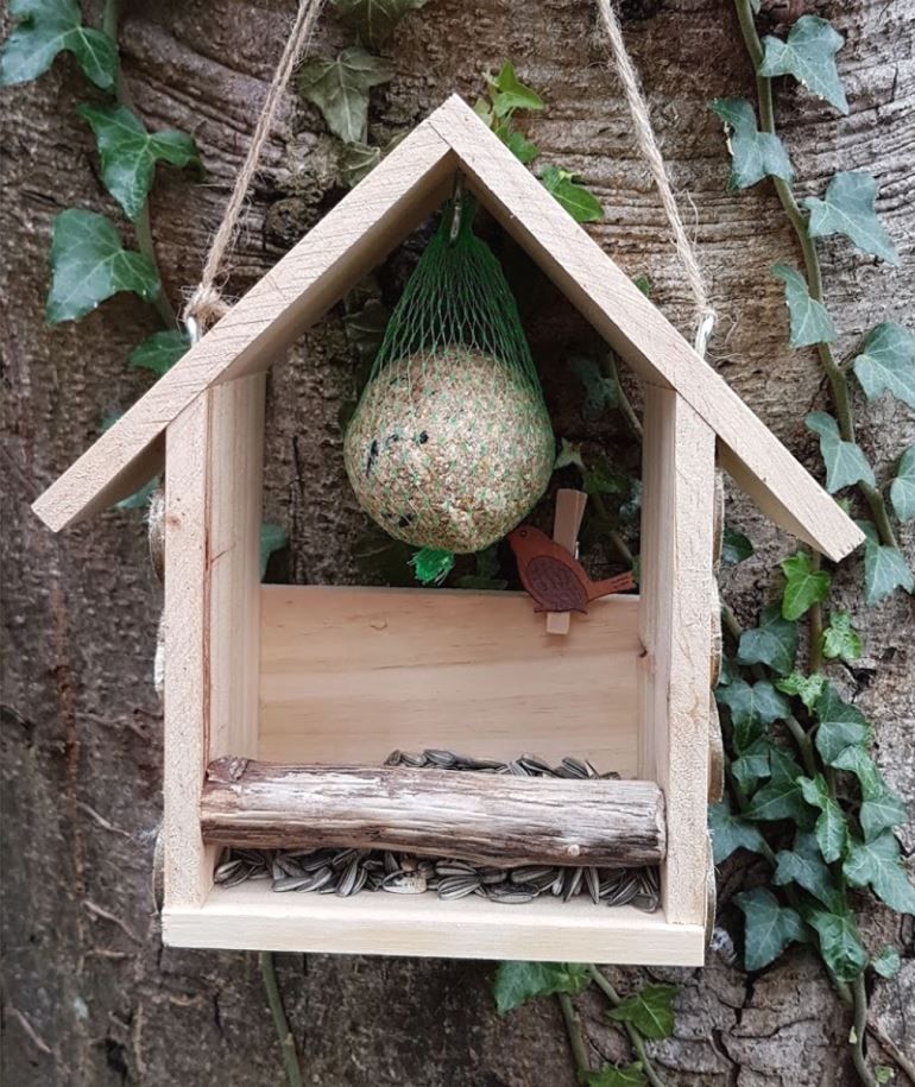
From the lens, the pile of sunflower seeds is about 0.451 meters away.
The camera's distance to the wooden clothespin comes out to 0.527 meters.
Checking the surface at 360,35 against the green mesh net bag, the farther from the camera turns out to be the surface at 360,35.
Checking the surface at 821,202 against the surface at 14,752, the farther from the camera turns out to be the surface at 14,752.
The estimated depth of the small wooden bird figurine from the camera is 0.516 meters.
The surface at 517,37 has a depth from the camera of 0.534 meters.
